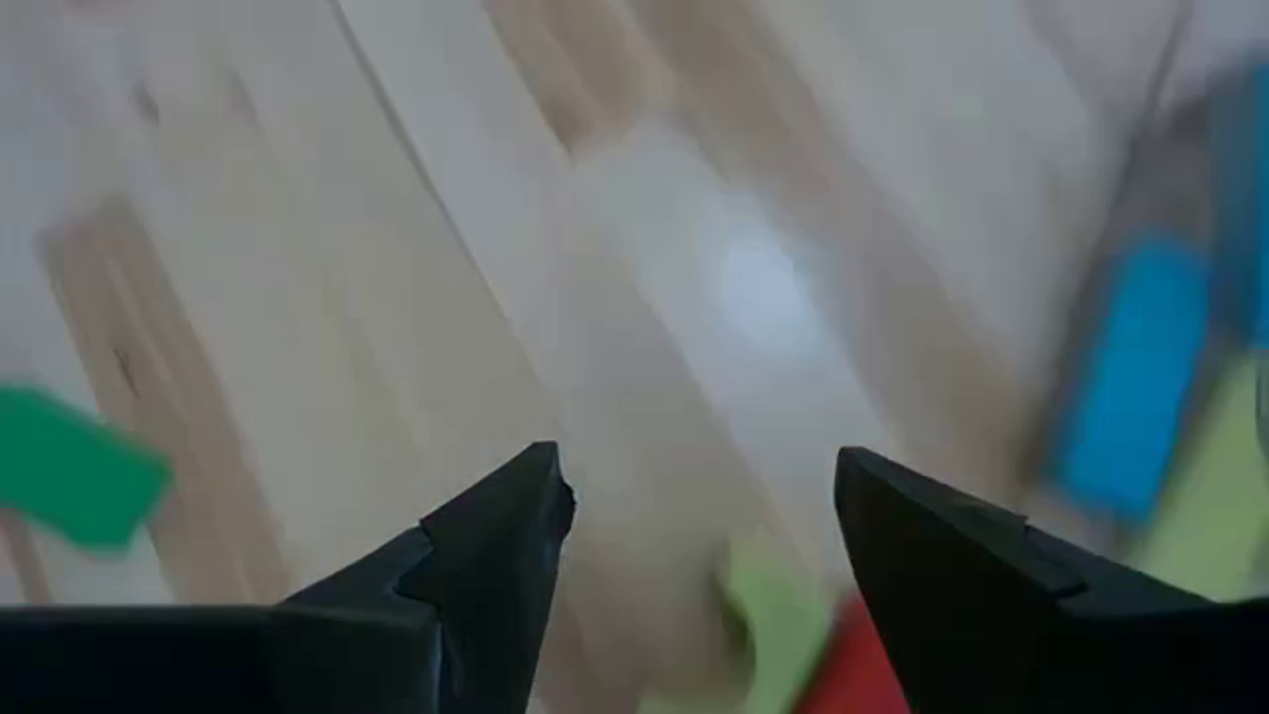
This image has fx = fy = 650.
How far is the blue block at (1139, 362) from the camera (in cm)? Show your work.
True size ≈ 7.9 cm
Edges: (1095, 507), (1177, 240)
Apparent size = sqrt((1177 - 1095)^2 + (507 - 240)^2) = 279 px
Distance = focal length * true size / apparent size = 650 * 7.9 / 279 = 18.4 cm
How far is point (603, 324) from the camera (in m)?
0.205
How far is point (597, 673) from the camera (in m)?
0.189
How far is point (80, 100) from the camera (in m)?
0.233
